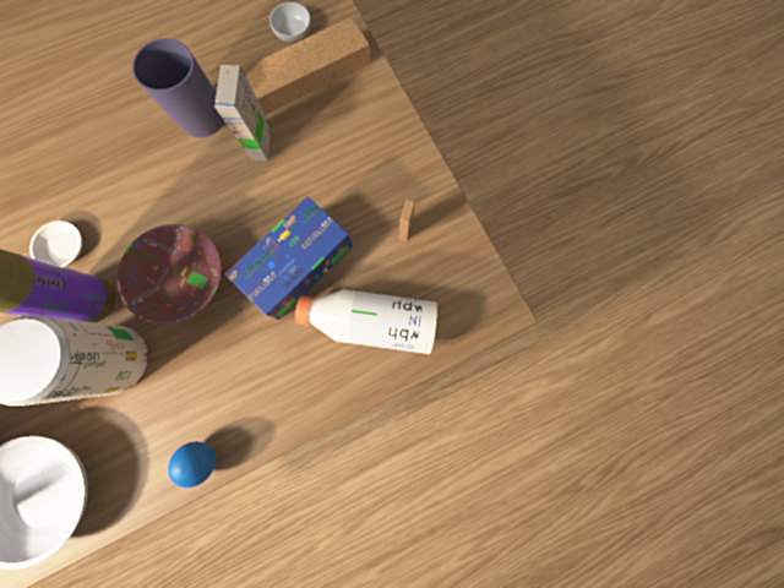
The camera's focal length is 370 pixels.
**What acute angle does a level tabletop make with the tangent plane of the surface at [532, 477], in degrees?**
0°

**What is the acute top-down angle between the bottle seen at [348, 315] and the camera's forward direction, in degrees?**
84°

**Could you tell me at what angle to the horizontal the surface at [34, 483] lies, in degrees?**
0°

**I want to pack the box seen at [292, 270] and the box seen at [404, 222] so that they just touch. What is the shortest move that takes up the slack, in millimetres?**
54 mm

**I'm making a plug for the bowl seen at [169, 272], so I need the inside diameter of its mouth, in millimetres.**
104 mm

